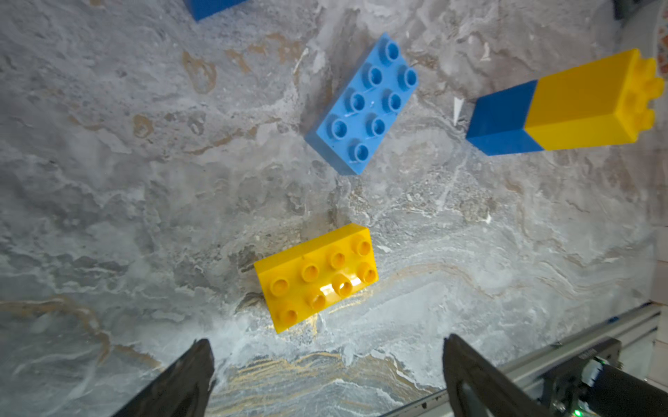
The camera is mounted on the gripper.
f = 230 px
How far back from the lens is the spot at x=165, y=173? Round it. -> approx. 11 cm
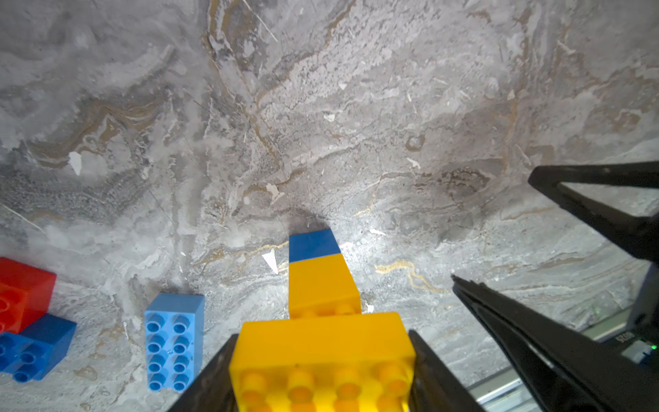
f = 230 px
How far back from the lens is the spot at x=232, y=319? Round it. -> approx. 18 cm
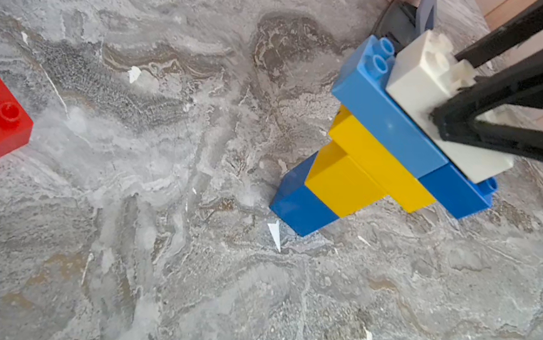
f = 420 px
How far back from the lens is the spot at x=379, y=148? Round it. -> approx. 21 cm
